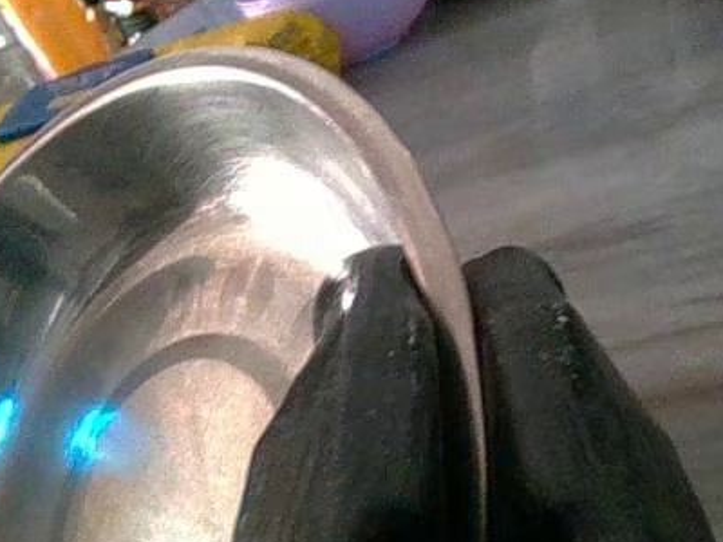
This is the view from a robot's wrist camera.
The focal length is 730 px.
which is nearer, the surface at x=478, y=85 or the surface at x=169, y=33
the surface at x=478, y=85
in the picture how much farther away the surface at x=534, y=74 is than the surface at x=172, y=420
about 213 mm
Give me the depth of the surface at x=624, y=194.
about 245 mm
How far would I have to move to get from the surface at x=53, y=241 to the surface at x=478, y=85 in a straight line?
about 266 mm
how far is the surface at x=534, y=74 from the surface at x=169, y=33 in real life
about 272 mm
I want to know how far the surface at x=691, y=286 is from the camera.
about 196 mm
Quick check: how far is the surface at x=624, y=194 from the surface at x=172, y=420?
about 168 mm
